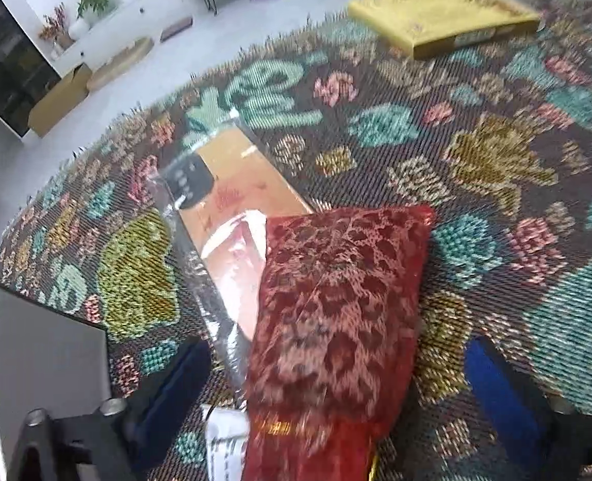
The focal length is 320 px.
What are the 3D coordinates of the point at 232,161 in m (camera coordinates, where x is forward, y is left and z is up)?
(0.241, 0.051, 0.062)

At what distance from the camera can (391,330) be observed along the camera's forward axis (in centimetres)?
10.8

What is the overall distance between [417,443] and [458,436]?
0.021 metres

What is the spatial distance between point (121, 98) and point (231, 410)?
205.0 cm

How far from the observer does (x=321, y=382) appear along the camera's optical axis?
0.323 feet

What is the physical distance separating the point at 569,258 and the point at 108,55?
2932 mm

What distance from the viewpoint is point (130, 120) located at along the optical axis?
0.342m

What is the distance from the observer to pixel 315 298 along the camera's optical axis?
11.6 cm

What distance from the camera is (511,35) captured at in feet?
0.743

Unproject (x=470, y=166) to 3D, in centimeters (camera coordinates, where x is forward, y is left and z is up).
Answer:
(18.4, -11.3, 5.0)

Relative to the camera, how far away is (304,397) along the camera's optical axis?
98 mm

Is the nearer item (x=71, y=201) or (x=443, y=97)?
(x=443, y=97)

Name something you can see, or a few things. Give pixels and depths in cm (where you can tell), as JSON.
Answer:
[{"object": "red leopard-print pouch", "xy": [336, 338], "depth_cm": 10.5}, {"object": "clear packet", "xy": [233, 214]}, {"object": "patterned cloth", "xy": [512, 183], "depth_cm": 16.9}]

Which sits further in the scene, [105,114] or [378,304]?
[105,114]

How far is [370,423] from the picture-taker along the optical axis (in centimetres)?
9.4

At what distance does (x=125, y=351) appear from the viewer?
7.93 inches

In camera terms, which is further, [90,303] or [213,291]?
[90,303]

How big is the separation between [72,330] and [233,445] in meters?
0.130
